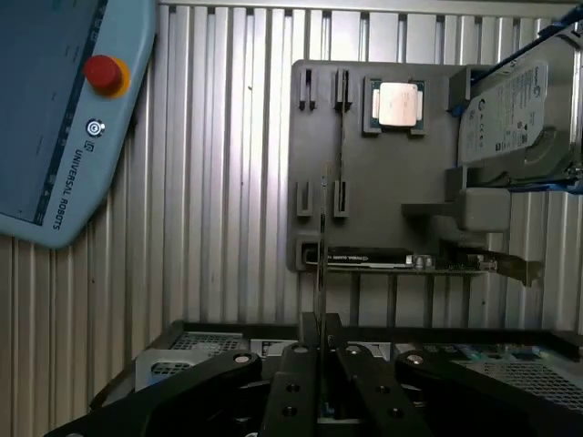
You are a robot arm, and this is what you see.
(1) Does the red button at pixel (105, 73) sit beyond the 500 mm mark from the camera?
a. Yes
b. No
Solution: b. No
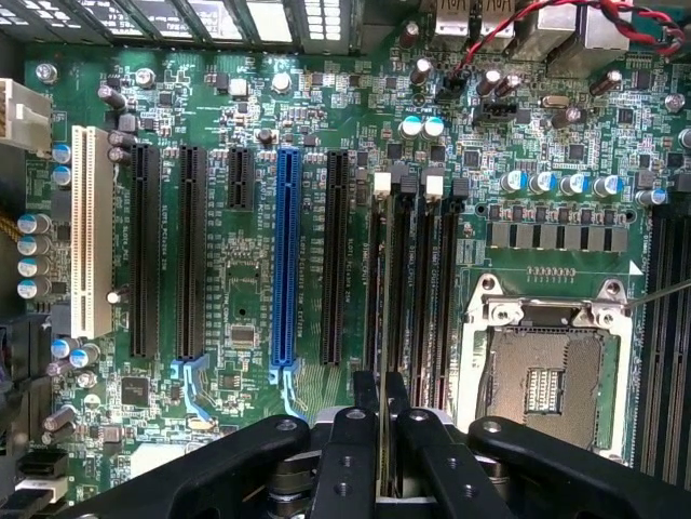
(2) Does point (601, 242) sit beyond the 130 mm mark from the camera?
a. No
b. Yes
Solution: b. Yes
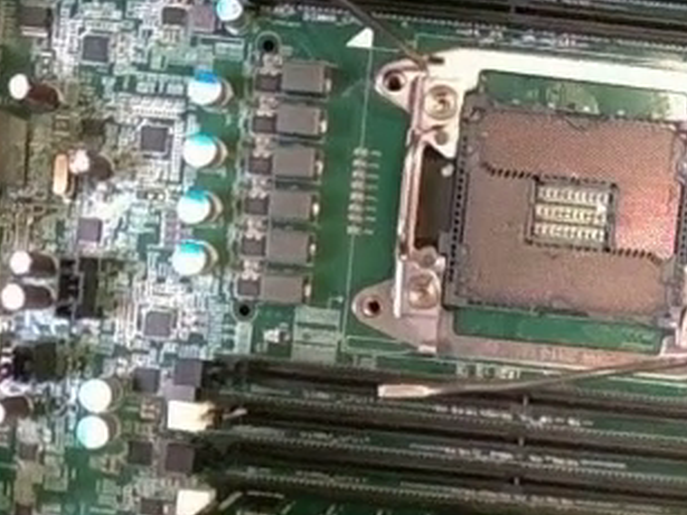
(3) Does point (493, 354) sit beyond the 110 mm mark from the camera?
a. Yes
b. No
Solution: a. Yes
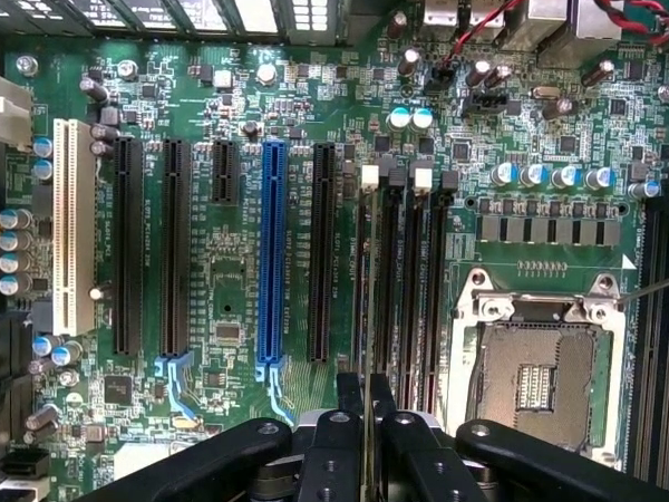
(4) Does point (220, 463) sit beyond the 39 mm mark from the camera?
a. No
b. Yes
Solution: b. Yes
